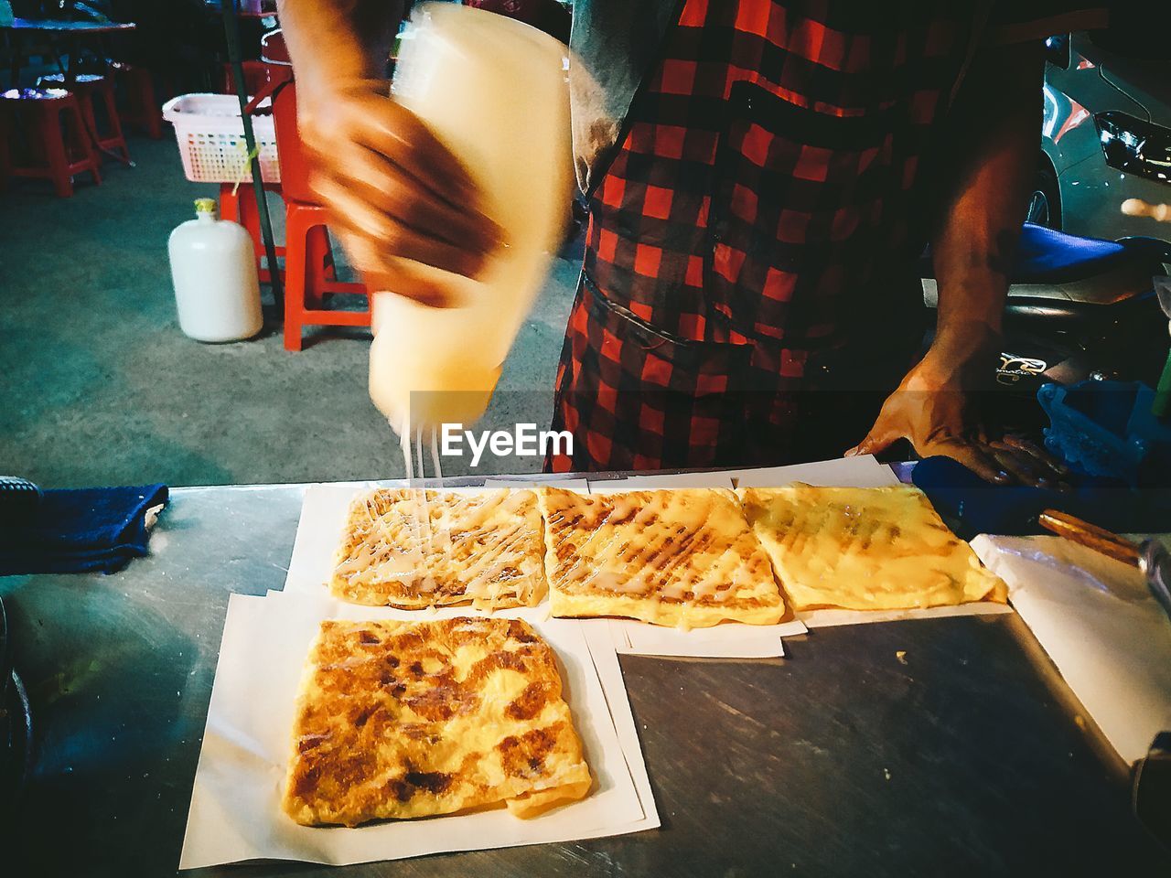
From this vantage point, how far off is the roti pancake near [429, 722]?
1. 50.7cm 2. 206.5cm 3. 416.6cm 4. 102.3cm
1
